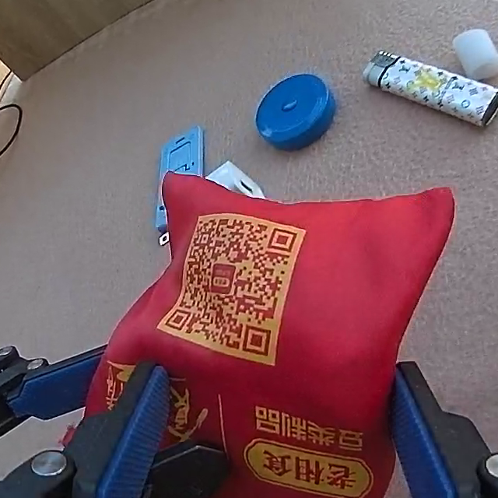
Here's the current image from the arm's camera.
From this photo, how wide is the blue round disc located at (295, 113)?

48 millimeters

What's the depth of the blue round disc located at (295, 113) in this frame?

274 millimeters

what is distance between the blue round disc located at (295, 113) and the red bag located at (278, 313)

190 millimeters

distance camera the red bag located at (278, 313)

109 millimeters

How far is the small white cap located at (476, 53) from me, looking through this camera?

223 millimeters

